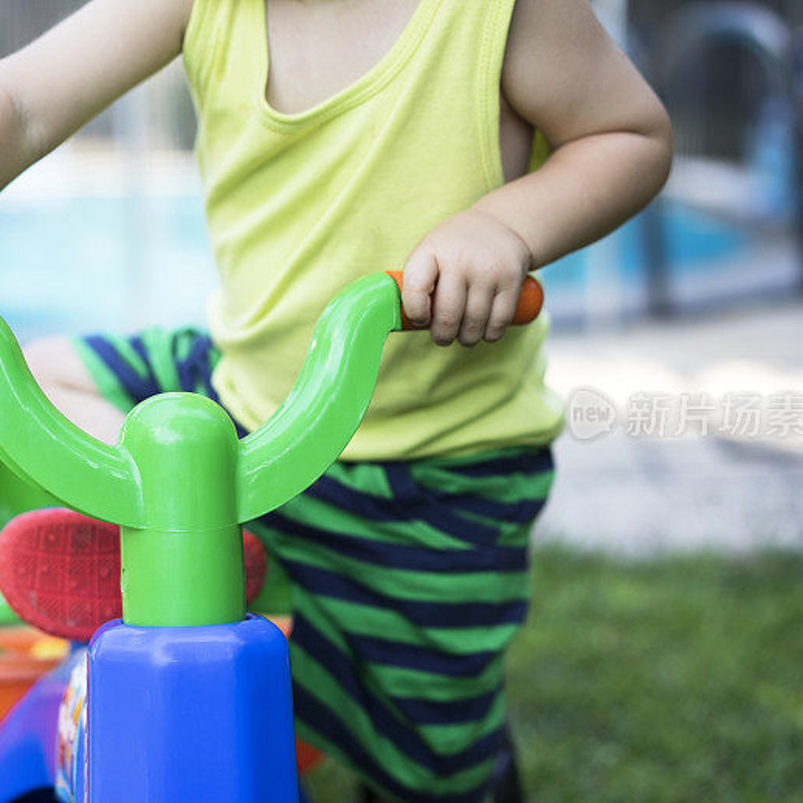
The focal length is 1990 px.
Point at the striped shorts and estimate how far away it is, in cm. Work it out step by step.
Position in the image: (385, 589)
Endpoints: (189, 329), (510, 761)
Size in the image = sqrt((510 - 189)^2 + (761 - 329)^2) = 538 px
Real size ≈ 27.7 cm
Depth = focal length * real size / size in the image = 1990 * 27.7 / 538 = 102.5 cm
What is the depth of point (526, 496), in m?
1.026
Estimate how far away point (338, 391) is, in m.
0.800
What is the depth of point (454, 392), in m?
1.001
